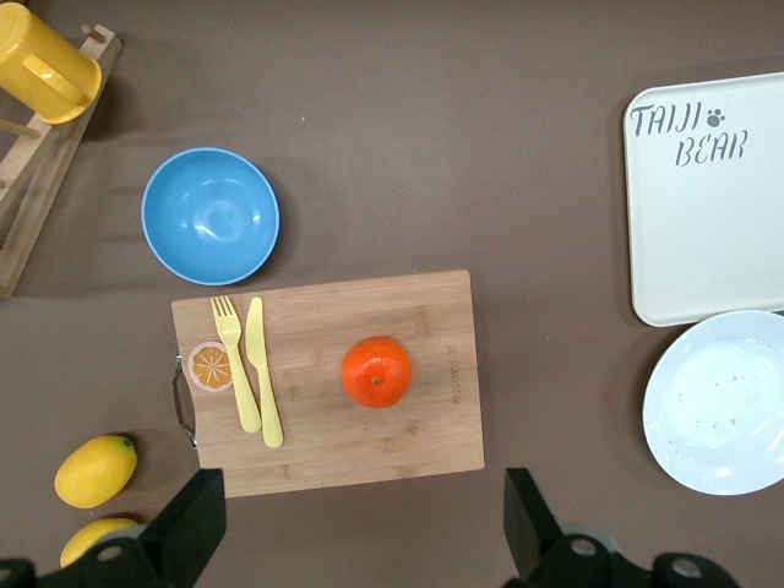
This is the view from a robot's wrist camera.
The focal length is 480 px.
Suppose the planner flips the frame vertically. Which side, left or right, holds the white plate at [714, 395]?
Right
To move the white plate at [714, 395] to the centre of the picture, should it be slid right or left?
Left
